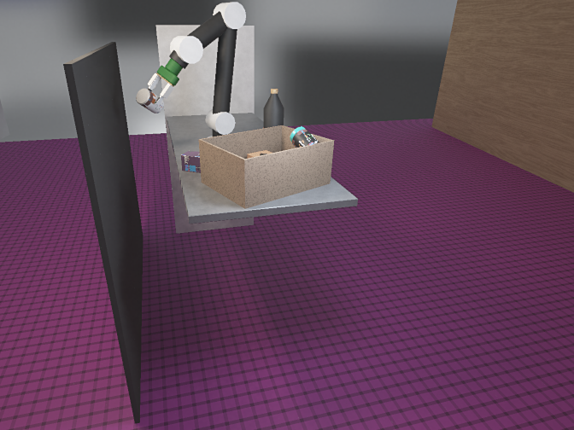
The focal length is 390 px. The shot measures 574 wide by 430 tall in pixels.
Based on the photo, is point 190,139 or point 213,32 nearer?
point 213,32

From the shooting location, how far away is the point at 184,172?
1574 mm

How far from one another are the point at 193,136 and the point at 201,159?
716 mm

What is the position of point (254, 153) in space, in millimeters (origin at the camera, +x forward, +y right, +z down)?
(1546, -130, -249)

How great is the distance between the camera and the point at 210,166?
54.80 inches

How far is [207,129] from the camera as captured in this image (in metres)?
2.25

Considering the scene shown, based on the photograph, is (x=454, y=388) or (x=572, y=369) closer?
(x=454, y=388)

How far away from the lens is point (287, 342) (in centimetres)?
197.0

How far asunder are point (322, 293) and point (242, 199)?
124.4cm

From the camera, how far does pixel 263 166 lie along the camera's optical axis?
4.156 feet

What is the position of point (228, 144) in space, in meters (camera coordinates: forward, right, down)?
(1.495, -0.229, -0.275)

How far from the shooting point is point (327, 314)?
2.18 metres

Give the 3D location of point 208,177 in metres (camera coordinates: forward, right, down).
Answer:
(1.423, -0.292, -0.142)

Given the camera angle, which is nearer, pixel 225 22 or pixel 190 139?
pixel 225 22

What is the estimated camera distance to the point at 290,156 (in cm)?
133.0

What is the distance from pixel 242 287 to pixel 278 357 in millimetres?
592

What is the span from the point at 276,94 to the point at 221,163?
477mm

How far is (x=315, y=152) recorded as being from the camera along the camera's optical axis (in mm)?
1402

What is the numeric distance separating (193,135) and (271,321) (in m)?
1.11

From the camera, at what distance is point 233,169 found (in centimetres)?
127.2

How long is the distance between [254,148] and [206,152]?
0.838 feet
